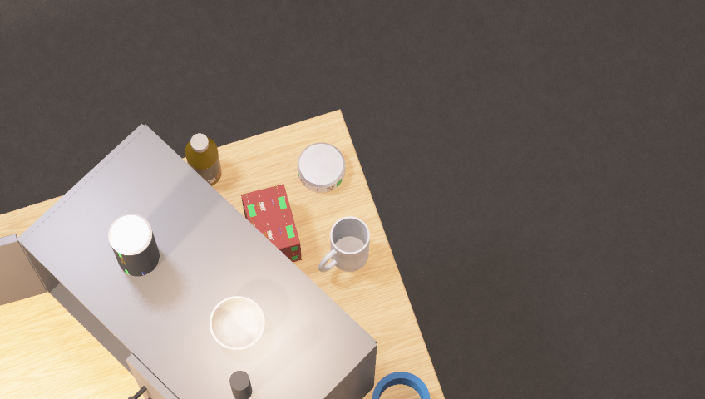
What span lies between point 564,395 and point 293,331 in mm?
1293

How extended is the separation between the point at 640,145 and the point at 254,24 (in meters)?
0.951

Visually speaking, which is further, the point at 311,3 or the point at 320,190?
the point at 311,3

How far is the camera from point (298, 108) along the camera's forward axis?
4066mm

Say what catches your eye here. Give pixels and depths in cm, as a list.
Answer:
- can [134, 244]: 262.2 cm

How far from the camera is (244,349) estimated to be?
8.843ft

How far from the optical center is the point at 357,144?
4.038 meters

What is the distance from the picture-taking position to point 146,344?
8.848 ft

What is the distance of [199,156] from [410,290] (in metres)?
1.061

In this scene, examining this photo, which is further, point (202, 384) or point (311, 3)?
point (311, 3)

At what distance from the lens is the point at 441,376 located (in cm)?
386.0

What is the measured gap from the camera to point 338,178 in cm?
306.7

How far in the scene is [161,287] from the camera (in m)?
2.727

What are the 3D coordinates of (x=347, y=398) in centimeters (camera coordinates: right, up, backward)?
(-0.7, -32.6, -285.0)

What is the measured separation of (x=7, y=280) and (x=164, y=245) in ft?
1.074

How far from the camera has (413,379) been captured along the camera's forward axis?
9.629 feet

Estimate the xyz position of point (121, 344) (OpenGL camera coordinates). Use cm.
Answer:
(-39.6, -24.9, -299.1)

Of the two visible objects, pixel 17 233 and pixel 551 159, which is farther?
pixel 551 159
